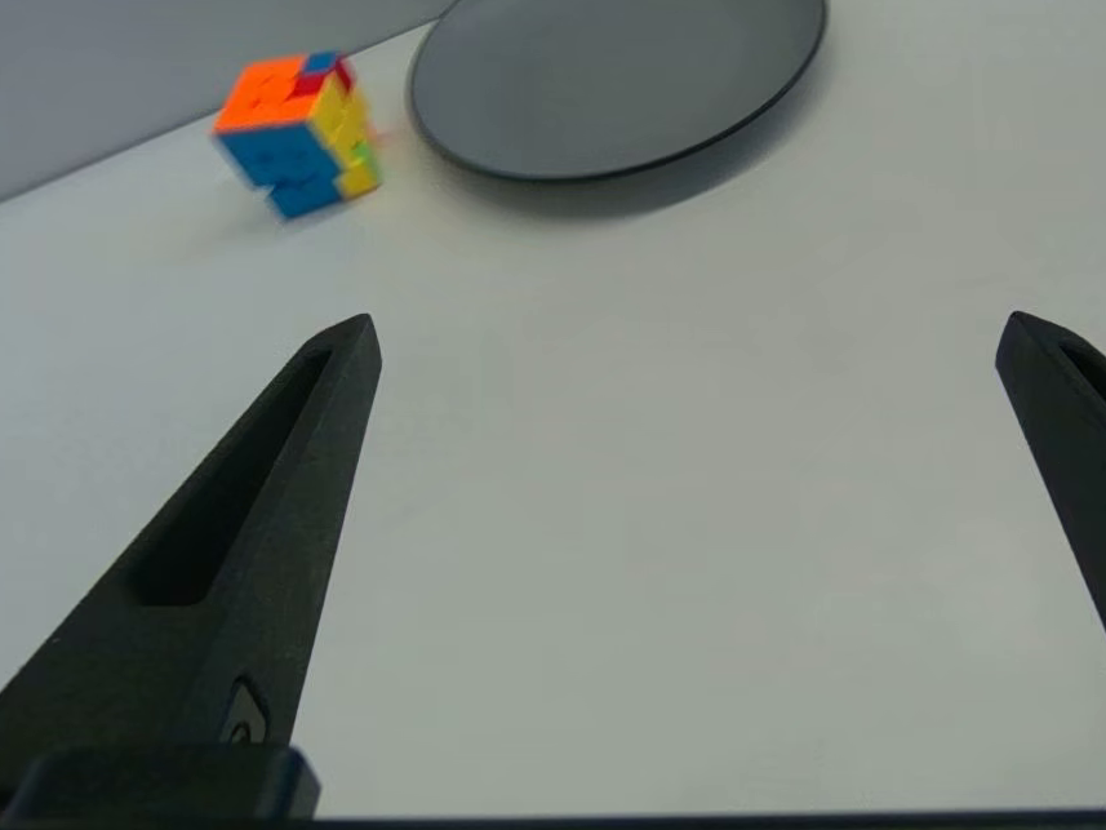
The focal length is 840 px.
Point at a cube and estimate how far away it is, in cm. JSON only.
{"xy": [298, 131], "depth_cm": 40.0}
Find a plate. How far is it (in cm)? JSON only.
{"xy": [618, 45], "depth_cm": 45.7}
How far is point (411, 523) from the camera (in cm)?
31.8
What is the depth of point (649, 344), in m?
0.344
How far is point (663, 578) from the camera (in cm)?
28.4
